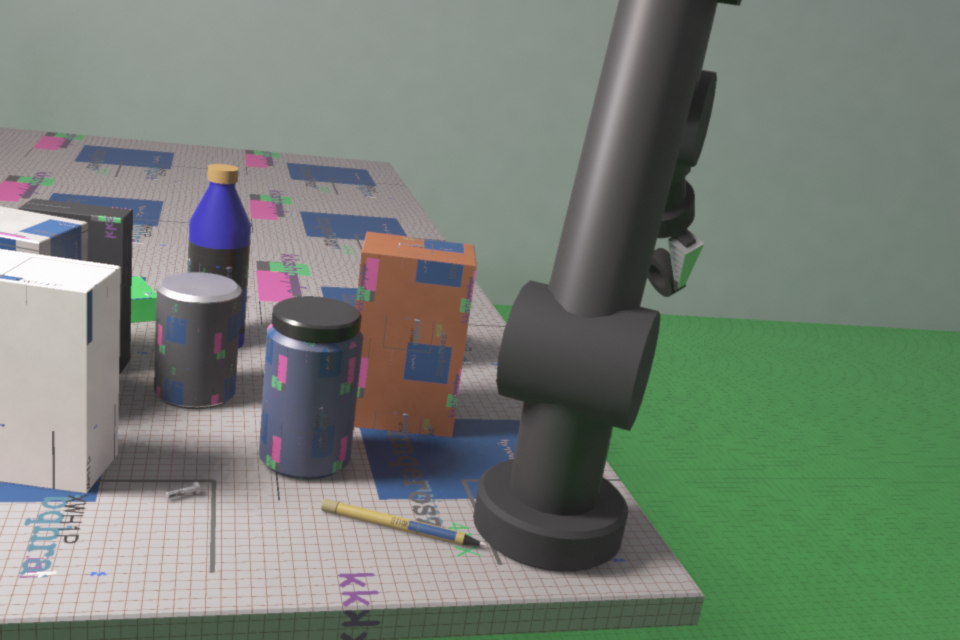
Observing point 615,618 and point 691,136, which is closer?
point 615,618

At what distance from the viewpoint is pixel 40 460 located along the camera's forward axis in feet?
2.359

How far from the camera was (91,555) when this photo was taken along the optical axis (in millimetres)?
658

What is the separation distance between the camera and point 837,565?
2.410m

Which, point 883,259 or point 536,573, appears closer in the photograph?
point 536,573

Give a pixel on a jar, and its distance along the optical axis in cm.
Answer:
[310, 386], 75.6 cm

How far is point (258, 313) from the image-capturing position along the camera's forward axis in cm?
112.9

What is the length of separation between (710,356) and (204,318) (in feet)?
10.148

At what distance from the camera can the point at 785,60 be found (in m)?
3.843

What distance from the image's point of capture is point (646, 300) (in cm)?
409.8

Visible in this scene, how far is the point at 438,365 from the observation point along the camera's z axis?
0.873m

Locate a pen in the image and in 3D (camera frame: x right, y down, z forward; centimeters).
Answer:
(398, 523), at (-6.2, 15.6, 73.6)

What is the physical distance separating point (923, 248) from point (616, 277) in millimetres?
4102

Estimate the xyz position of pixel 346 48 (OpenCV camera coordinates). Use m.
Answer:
(-0.480, -0.976, 3.458)

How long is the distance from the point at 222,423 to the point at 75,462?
0.529ft

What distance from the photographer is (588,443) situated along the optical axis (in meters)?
0.709

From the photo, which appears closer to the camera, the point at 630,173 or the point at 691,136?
the point at 630,173

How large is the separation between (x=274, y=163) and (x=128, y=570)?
1.357 meters

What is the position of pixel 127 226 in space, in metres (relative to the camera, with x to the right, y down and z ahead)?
(-0.327, -0.087, 0.893)
